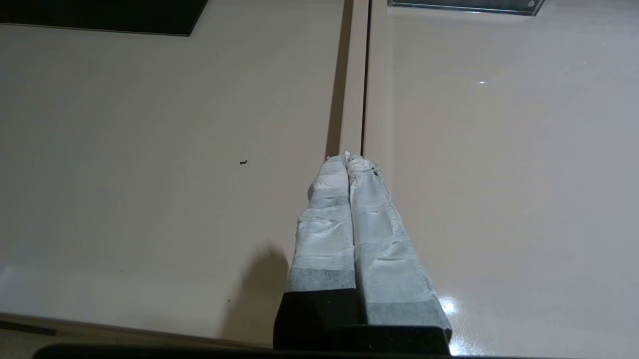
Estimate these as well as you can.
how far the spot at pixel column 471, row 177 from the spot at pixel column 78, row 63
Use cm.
38.2
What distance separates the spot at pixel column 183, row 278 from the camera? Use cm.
22.1
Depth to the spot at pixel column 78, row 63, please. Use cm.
31.5
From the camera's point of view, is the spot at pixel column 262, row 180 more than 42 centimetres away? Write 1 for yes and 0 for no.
0
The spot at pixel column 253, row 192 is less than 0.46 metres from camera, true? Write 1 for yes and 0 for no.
1
